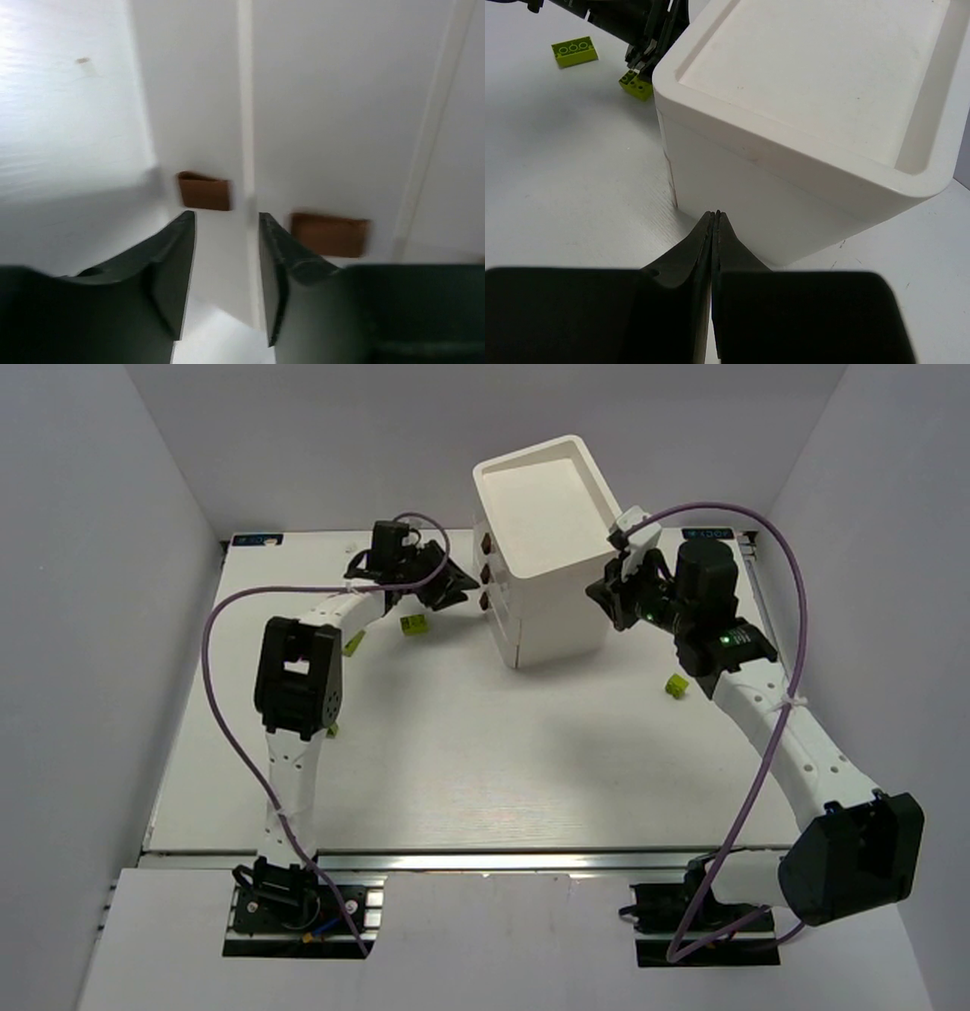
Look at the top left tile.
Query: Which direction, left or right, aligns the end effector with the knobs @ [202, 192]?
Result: left
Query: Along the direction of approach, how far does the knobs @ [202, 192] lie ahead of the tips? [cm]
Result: around 2.8 cm
